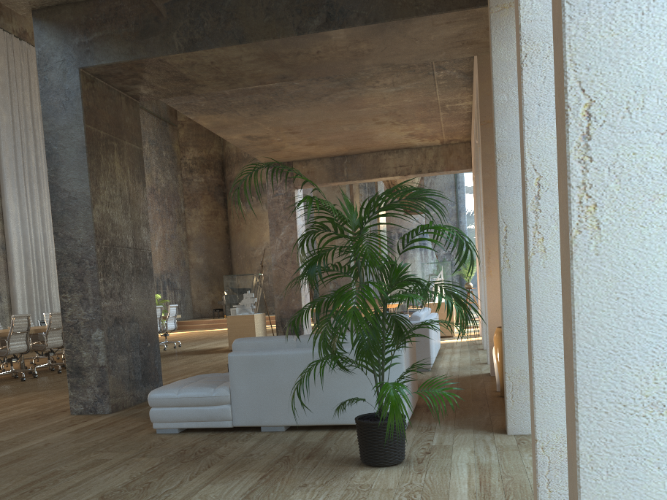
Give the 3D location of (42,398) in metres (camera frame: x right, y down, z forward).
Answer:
(-3.50, 1.77, 7.51)

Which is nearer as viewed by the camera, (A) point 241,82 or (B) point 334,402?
(B) point 334,402

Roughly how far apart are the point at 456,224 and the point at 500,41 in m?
15.3

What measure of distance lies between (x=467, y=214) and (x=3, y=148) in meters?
30.8

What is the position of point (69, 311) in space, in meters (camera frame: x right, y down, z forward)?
(-2.56, 0.59, 6.19)

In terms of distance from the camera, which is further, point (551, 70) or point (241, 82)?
point (241, 82)

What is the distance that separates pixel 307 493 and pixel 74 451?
7.21 ft

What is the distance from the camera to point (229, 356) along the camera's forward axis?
4.85m

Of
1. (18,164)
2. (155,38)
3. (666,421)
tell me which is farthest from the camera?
(18,164)

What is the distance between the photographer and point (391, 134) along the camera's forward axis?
39.8 feet

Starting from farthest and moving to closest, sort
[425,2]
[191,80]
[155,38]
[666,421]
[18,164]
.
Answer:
[18,164] > [191,80] > [155,38] > [425,2] > [666,421]

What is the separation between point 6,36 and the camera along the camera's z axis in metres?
18.4

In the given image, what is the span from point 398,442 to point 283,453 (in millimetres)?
860

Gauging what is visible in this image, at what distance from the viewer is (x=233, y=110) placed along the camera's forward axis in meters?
10.0

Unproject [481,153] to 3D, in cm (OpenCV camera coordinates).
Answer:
(161, -103, 722)

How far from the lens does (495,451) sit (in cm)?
378

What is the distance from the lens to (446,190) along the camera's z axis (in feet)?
64.2

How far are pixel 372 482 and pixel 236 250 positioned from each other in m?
26.1

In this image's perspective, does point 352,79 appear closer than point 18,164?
Yes

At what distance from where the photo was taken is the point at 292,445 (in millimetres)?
4256

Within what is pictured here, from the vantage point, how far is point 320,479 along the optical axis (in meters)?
3.41

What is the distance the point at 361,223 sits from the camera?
3.76 m

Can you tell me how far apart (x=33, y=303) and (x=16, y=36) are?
24.7ft
